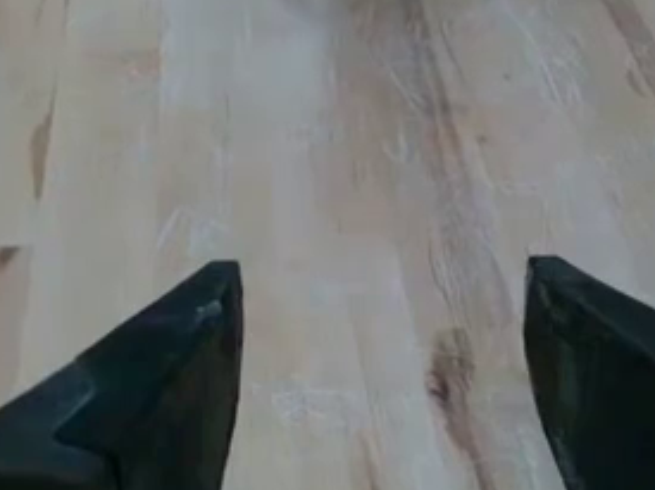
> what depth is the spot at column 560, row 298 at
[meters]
0.095
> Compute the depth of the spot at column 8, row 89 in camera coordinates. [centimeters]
32.8
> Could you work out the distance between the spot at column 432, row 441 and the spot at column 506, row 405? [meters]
0.028
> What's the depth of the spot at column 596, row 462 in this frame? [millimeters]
89
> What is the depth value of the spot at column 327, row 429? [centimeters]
25.3
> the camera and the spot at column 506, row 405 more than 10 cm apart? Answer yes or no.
Yes
